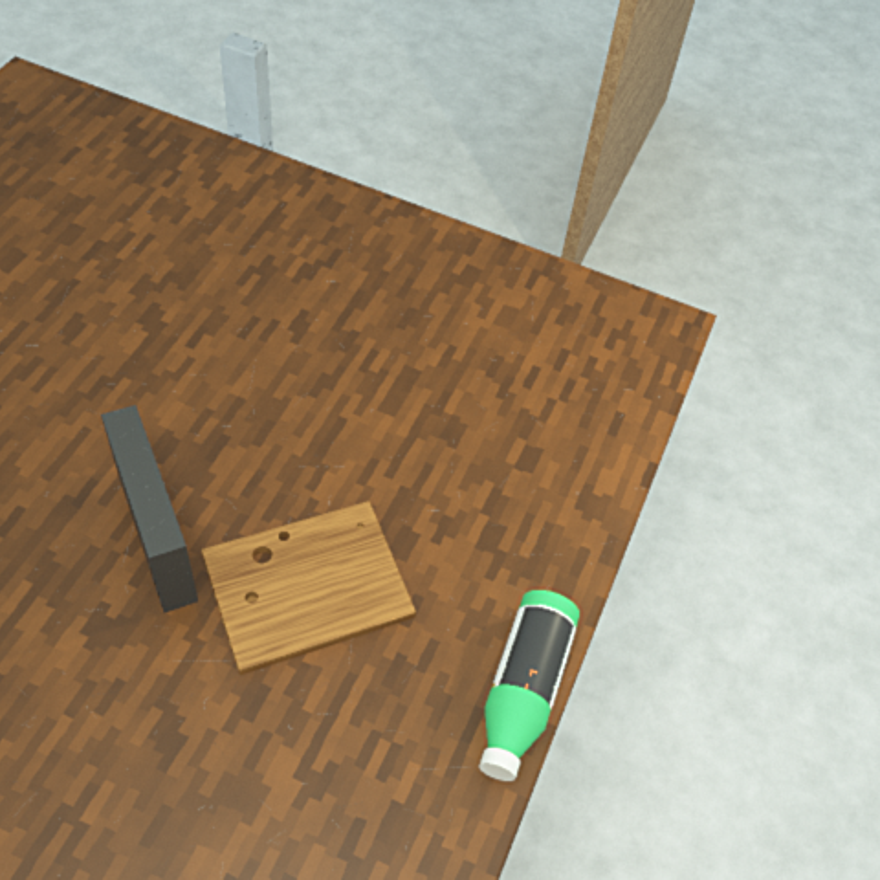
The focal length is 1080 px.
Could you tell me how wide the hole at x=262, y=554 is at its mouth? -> 1.8 cm
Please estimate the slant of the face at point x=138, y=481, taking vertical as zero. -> 90 deg
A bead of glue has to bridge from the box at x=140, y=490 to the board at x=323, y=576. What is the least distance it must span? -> 1.5 cm
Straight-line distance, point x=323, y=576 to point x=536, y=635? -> 20.0 cm
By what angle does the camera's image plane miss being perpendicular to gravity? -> 36 deg
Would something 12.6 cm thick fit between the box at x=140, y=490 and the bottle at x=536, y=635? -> yes
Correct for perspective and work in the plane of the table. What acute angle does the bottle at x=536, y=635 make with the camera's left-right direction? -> 71 deg
